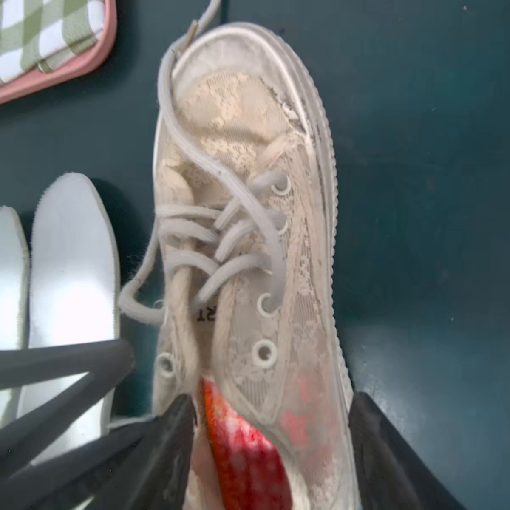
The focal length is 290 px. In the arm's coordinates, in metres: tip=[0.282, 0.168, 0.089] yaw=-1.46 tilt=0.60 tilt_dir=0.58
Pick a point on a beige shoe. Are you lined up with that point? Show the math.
Beige shoe: pixel (253, 194)
Where the gripper would land if it went straight down: (267, 408)
Gap right in the image ~ -0.008 m
Gap up in the image ~ 0.072 m
Image right, in the arm's axes = (cos(yaw), sin(yaw)) = (cos(-1.46), sin(-1.46)) = (0.111, -0.994)
Image up, in the arm's axes = (-sin(yaw), cos(yaw)) = (0.994, 0.111)
Move = gap right * image right + gap up * image up = -0.008 * (0.111, -0.994) + 0.072 * (0.994, 0.111) = (0.071, 0.016) m
Target = tip + move = (0.282, 0.168) + (0.071, 0.016) = (0.353, 0.184) m
Distance to move = sqrt(0.071**2 + 0.016**2) = 0.073 m
Lined up (within 0.02 m)? 0.073 >= 0.02, so no
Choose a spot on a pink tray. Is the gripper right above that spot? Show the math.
Pink tray: pixel (35, 80)
Where the gripper would land if it went straight down: (267, 408)
Gap right in the image ~ -0.201 m
Gap up in the image ~ 0.178 m
Image right, in the arm's axes = (cos(yaw), sin(yaw)) = (cos(-1.46), sin(-1.46)) = (0.111, -0.994)
Image up, in the arm's axes = (-sin(yaw), cos(yaw)) = (0.994, 0.111)
Move = gap right * image right + gap up * image up = -0.201 * (0.111, -0.994) + 0.178 * (0.994, 0.111) = (0.155, 0.220) m
Target = tip + move = (0.282, 0.168) + (0.155, 0.220) = (0.437, 0.388) m
Distance to move = sqrt(0.155**2 + 0.220**2) = 0.269 m
Lined up (within 0.02 m)? 0.269 >= 0.02, so no
